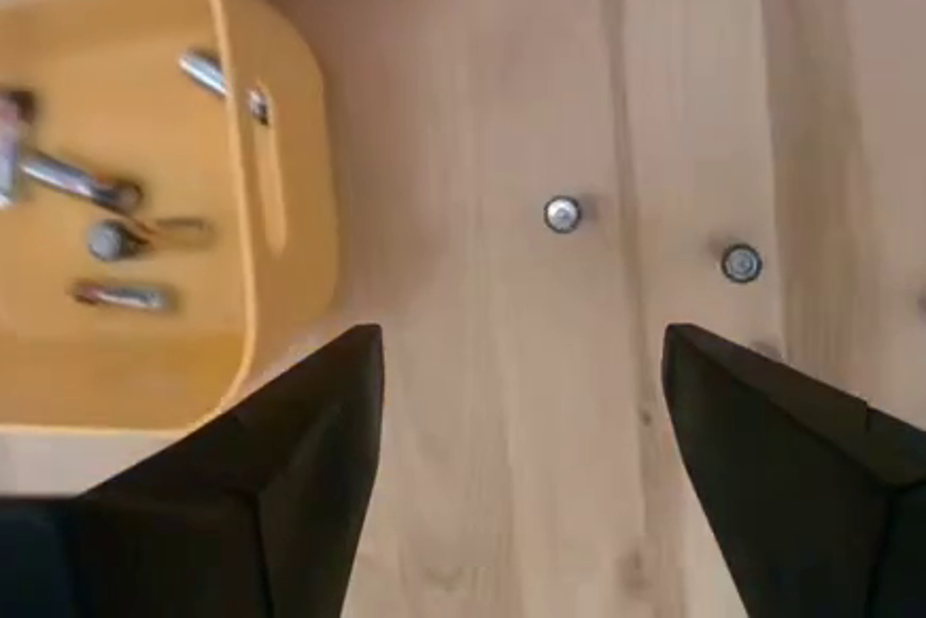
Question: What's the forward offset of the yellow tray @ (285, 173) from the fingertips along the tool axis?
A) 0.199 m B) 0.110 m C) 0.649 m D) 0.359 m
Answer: B

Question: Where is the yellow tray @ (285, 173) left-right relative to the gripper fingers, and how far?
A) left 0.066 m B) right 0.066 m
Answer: A

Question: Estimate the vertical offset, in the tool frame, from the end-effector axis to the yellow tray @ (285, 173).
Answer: Up 0.004 m

